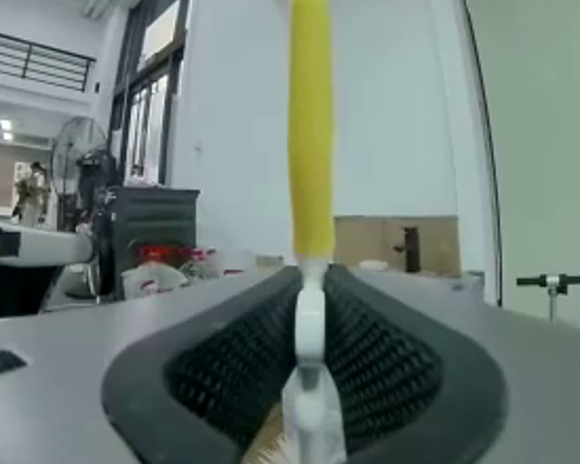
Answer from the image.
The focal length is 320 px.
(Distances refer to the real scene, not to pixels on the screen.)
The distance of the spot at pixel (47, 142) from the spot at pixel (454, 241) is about 778 centimeters.
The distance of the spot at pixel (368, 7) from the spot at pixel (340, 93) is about 50 centimeters.
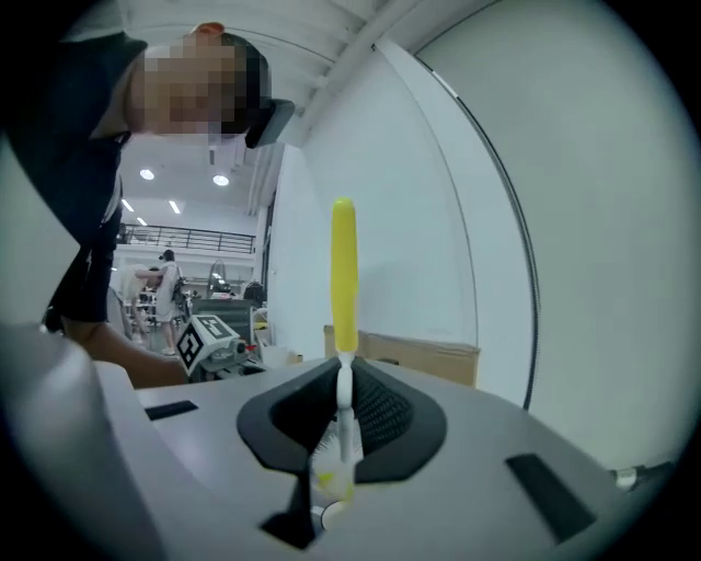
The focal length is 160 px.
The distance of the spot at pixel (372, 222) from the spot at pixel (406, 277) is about 24 centimeters.
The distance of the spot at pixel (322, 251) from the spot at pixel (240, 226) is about 714 centimeters.
